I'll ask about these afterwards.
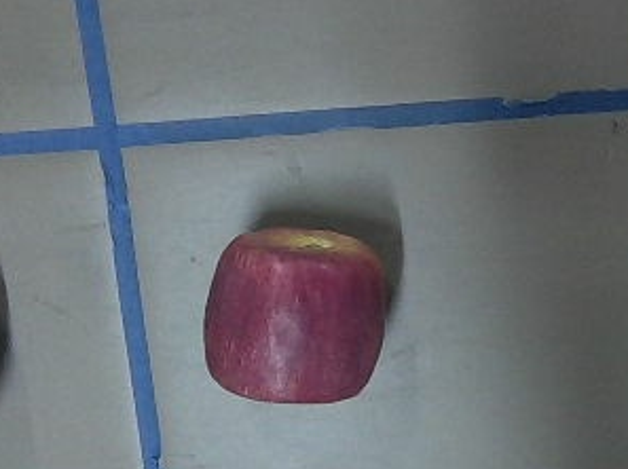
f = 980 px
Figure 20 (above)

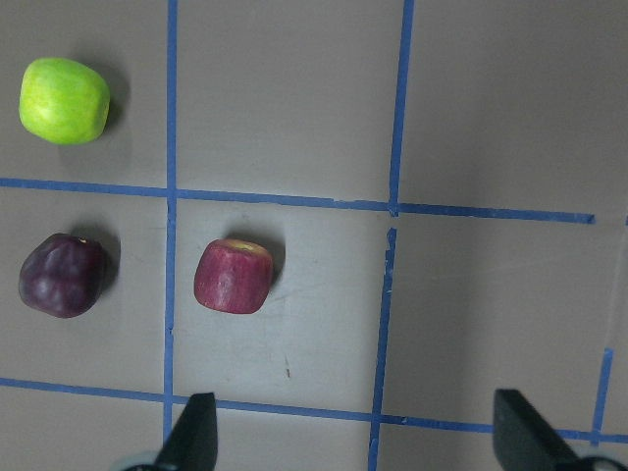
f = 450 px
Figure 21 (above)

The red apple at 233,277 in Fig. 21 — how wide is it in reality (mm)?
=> I'd put it at 74 millimetres.
